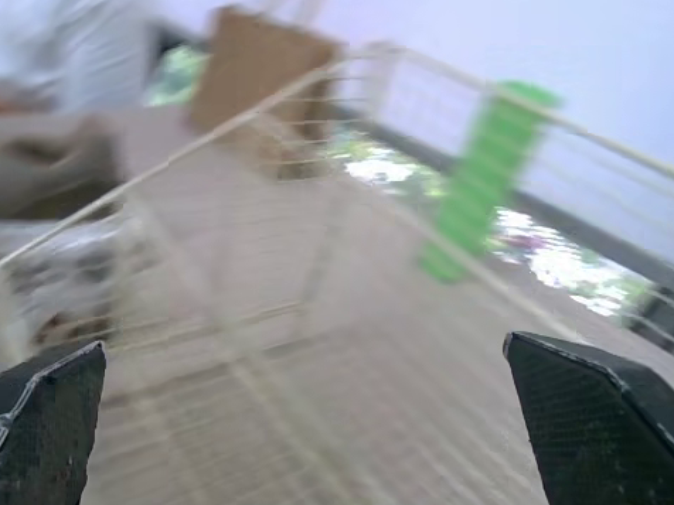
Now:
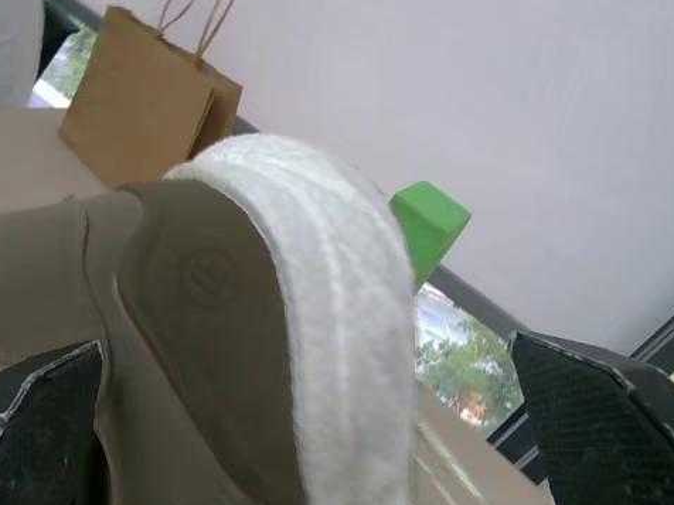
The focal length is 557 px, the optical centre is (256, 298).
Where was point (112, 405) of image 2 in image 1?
moved
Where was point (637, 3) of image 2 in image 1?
out of view
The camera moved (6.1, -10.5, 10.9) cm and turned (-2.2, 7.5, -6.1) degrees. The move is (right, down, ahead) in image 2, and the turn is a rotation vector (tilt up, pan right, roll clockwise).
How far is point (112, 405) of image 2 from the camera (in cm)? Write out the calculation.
Match in image 1: it moved, so can't triangulate
Depth by eye ≈ 10.7 cm
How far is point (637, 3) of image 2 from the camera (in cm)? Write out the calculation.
Match in image 1: out of view, so can't triangulate
Depth by eye ≈ 47.1 cm
